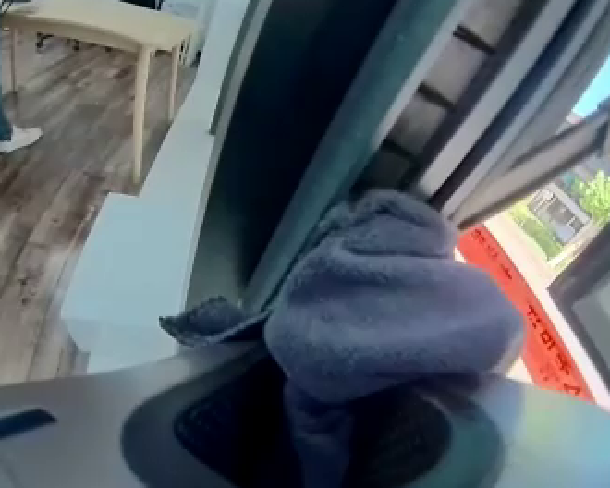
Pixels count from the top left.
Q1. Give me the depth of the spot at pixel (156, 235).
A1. 0.91 meters

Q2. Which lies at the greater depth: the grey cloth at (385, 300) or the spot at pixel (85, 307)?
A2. The spot at pixel (85, 307)

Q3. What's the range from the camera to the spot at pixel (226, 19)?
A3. 1.92 meters

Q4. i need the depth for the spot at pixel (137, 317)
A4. 0.73 meters

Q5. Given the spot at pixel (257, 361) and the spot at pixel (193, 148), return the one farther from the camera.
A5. The spot at pixel (193, 148)

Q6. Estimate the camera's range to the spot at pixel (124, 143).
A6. 1.56 meters

